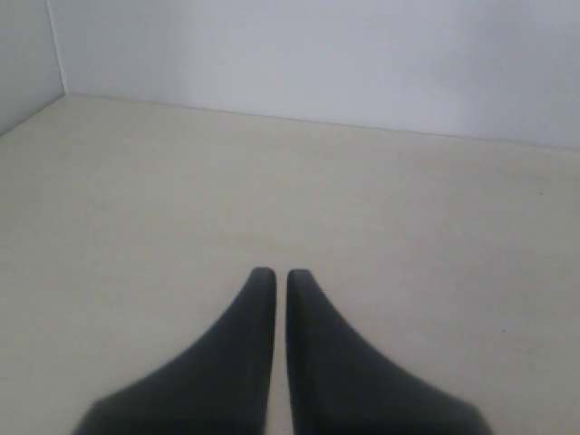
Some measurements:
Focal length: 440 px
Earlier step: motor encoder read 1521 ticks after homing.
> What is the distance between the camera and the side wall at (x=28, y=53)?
61.0 cm
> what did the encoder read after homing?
1521 ticks
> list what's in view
Two dark gripper fingers, a pale flat surface and white walls.
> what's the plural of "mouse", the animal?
Mice
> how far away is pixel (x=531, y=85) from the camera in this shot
57.6 cm
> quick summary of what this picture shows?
A bare, pale beige surface with plain white walls behind and to the left, and two dark gripper fingers reaching in from the bottom.
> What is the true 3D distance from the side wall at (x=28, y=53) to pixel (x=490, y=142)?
64.4 cm
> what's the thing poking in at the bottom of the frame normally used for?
Gripping and picking things up
